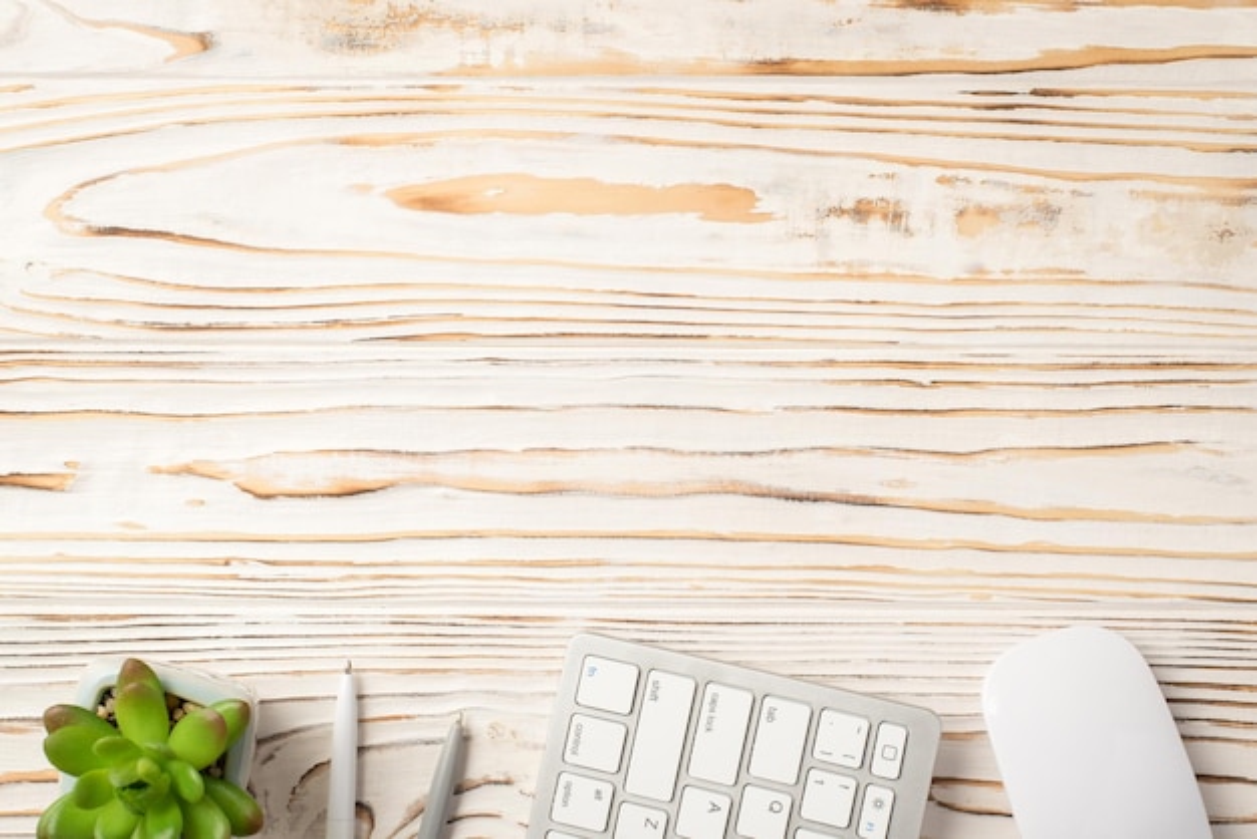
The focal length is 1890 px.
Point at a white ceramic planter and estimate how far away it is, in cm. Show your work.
Pixel: (181, 689)
Endpoints: (83, 673), (256, 729)
Size in pixels = √((256 − 83)² + (729 − 673)²) = 182 px
True size ≈ 5.6 cm
Depth = focal length × true size / size in pixels = 1890 × 5.6 / 182 = 58.2 cm
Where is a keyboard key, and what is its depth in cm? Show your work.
Pixel: (659, 735)
Endpoints: (647, 797), (673, 673)
Size in pixels = √((673 − 647)² + (797 − 673)²) = 127 px
True size ≈ 4.1 cm
Depth = focal length × true size / size in pixels = 1890 × 4.1 / 127 = 61.0 cm
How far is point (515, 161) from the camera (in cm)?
63.2
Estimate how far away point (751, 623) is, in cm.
62.5
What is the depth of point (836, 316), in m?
0.628
